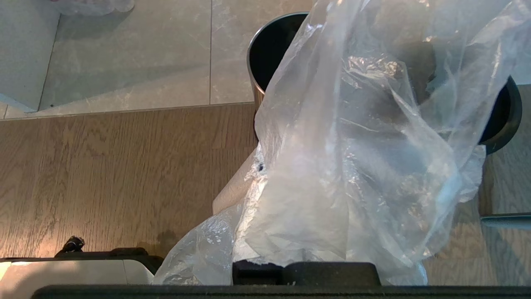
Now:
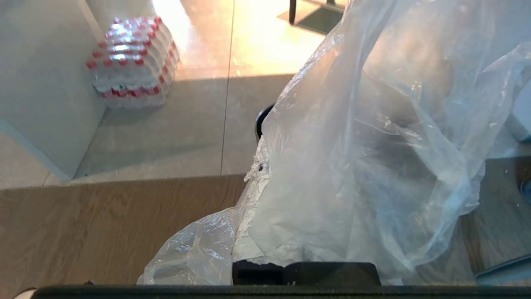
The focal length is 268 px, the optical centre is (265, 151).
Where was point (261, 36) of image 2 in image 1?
out of view
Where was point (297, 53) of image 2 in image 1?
out of view
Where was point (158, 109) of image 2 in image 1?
[127, 16]
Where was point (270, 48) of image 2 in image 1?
out of view
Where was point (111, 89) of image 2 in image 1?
out of view
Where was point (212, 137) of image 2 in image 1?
[197, 55]
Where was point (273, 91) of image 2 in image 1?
out of view
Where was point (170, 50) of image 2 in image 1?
out of view
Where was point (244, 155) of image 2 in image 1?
[237, 79]
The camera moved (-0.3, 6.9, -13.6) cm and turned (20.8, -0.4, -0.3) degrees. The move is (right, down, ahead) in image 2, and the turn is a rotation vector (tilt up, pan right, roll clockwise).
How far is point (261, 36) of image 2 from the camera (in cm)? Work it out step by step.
Same point in image 1: out of view, so can't triangulate
Depth by eye ≈ 146.3 cm
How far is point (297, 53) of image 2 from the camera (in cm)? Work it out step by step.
Same point in image 1: out of view, so can't triangulate
Depth by eye ≈ 134.9 cm
